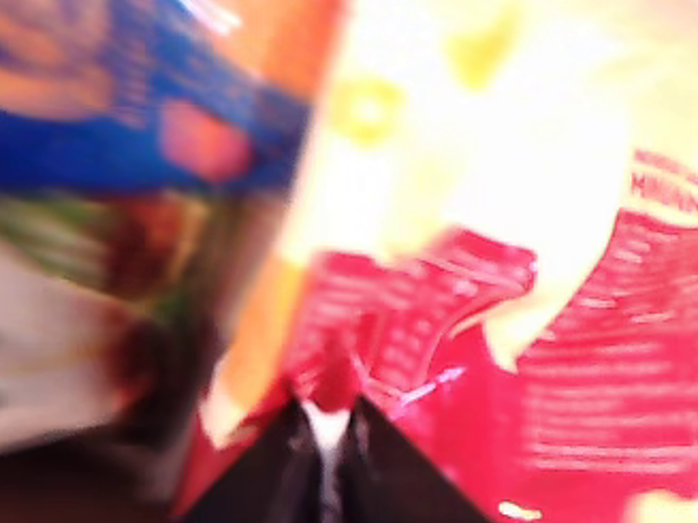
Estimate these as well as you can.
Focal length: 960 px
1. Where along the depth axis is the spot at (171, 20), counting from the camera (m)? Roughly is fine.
0.14
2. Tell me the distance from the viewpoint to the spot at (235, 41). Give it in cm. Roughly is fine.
15
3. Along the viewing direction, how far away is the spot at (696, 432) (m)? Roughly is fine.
0.16
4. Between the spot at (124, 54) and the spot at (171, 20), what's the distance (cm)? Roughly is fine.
1
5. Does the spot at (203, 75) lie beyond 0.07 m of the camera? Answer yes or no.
Yes
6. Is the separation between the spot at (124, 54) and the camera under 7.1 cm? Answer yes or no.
No
